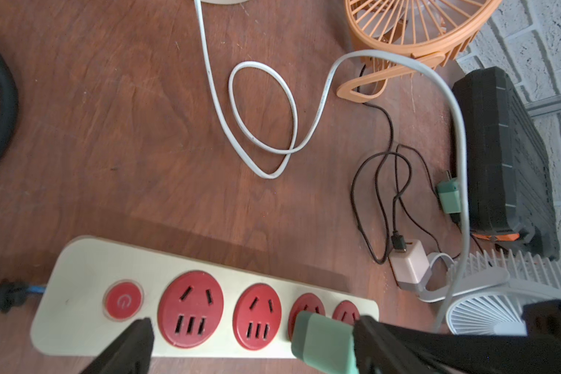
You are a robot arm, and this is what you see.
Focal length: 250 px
If a robot asked for the item further left, in the camera's view, chose wrongly, which did it take, the cream power strip or the green plug?
Answer: the green plug
In the camera image, which way does the gripper travel when it goes straight from the cream power strip over to the green plug: left or right?
Answer: right
